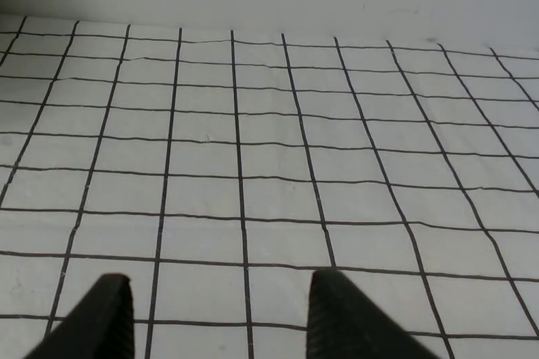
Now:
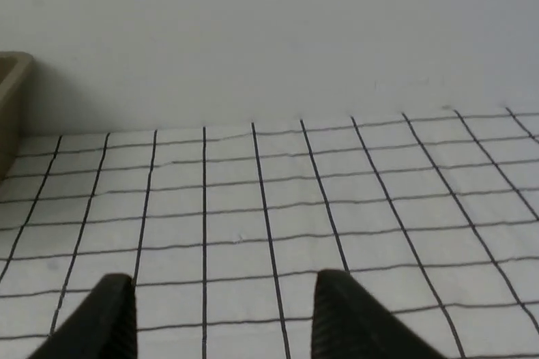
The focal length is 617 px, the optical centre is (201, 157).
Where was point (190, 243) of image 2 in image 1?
[154, 138]
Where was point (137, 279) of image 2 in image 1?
[95, 165]
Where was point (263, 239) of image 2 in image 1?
[230, 142]
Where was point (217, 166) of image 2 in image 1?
[190, 68]
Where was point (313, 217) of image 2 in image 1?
[284, 127]
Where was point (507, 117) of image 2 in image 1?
[490, 57]
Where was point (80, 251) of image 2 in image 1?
[36, 131]
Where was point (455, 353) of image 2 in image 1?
[414, 269]
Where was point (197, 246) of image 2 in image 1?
[162, 140]
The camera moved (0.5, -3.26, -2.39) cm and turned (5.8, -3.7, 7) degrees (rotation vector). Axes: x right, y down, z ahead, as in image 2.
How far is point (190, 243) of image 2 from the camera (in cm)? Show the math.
In image 1: (154, 138)
Lens distortion: small
Without the rotation = (154, 138) rotated by (-5.8, 3.7, -7) degrees = (196, 204)
Shift in y = 204 - 243 = -39 px
Pixels from centre = 204 - 157 = 47 px
Depth = (focal length · move down - pixels from centre · move ahead) / shift = (617 · (-3.26) - 47 · (-2.39)) / (-39) = (-2011.42 - (-112.33)) / (-39) = -1899.09 / (-39) = 48.7 cm
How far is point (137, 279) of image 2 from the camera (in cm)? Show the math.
In image 1: (95, 165)
Lens distortion: small
Without the rotation = (95, 165) rotated by (-5.8, 3.7, -7) degrees = (140, 238)
Shift in y = 238 - 279 = -41 px
Pixels from centre = 238 - 157 = 81 px
Depth = (focal length · move down - pixels from centre · move ahead) / shift = (617 · (-3.26) - 81 · (-2.39)) / (-41) = (-2011.42 - (-193.59)) / (-41) = -1817.83 / (-41) = 44.3 cm
